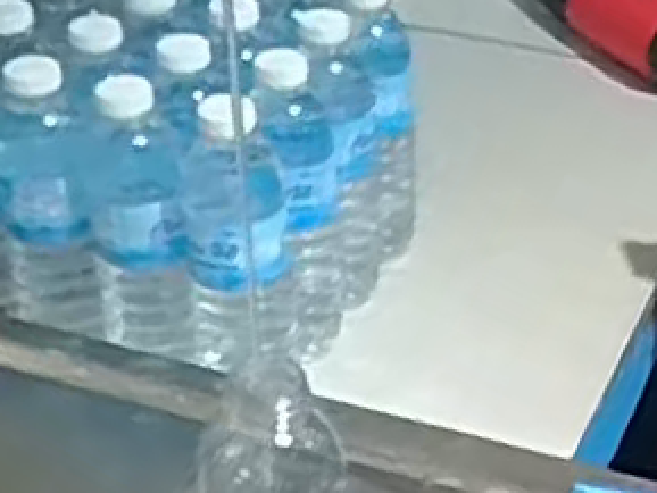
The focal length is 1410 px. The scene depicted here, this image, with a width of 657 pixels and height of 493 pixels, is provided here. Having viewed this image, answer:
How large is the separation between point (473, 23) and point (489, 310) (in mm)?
455

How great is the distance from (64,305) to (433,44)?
0.509m

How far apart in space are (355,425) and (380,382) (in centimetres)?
11.6

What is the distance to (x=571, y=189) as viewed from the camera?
1.131 metres

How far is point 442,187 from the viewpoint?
1.095 m

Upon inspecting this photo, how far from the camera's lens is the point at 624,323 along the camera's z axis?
37.38 inches

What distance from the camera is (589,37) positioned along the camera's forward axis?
1.267 metres

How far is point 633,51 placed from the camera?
1222 millimetres

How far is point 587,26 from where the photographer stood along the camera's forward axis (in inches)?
49.47

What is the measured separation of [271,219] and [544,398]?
221 mm

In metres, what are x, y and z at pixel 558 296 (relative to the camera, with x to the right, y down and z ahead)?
(0.164, 0.036, 1.003)

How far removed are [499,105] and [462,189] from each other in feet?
0.427

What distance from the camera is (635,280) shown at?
986 mm

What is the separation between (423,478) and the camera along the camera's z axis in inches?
30.73

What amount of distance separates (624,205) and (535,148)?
4.08 inches

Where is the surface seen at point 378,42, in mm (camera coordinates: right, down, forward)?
(33, -135, 935)

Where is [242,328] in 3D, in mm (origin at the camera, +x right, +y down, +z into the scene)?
(-49, 48, 842)

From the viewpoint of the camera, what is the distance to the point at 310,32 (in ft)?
2.896
